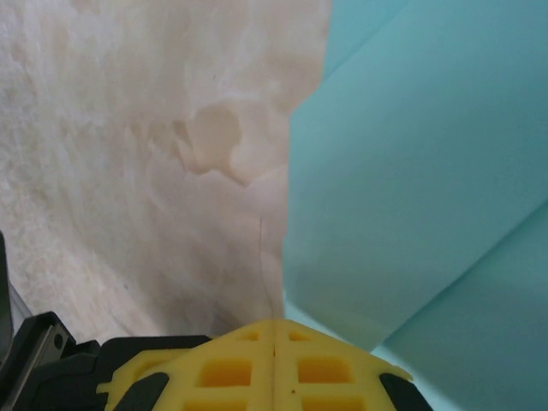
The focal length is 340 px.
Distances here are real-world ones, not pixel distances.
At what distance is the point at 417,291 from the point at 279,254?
0.045 metres

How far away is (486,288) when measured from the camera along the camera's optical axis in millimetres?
74

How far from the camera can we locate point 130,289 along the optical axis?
0.199 meters

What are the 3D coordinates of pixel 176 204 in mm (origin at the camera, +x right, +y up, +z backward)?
(-42, 2, -147)

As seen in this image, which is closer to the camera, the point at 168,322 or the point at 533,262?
the point at 533,262

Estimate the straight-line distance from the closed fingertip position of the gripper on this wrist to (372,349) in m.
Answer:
0.029

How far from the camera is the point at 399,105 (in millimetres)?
78

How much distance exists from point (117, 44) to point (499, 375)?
18.1 centimetres

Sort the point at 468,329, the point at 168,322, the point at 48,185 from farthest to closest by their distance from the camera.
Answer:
the point at 48,185 > the point at 168,322 > the point at 468,329

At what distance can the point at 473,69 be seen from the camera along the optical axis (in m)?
0.067

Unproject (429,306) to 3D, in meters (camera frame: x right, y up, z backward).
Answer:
(0.039, -0.024, -0.084)

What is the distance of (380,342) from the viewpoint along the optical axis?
9.5 cm

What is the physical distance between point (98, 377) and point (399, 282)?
0.099 metres

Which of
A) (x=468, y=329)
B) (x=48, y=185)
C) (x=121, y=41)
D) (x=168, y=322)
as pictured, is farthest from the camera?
(x=48, y=185)

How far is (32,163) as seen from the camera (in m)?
0.273

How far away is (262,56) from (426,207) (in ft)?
0.208

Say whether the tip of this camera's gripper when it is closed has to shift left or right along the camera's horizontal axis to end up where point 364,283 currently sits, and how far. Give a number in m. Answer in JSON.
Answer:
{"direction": "right", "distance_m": 0.025}

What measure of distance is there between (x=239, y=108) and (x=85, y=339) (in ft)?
0.905

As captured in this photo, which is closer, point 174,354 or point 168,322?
point 174,354

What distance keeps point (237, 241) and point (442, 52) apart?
0.285ft

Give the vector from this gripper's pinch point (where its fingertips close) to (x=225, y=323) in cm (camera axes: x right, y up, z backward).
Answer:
(-2.1, -1.3, -4.9)

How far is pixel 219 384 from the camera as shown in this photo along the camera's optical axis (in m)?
0.072

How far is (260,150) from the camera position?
0.355ft

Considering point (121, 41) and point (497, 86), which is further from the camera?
point (121, 41)

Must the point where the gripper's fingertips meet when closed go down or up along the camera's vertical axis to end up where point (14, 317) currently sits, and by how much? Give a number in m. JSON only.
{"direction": "down", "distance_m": 0.122}

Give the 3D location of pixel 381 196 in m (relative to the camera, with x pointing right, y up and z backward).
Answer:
(0.027, 0.003, -0.086)

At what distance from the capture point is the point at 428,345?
0.281 ft
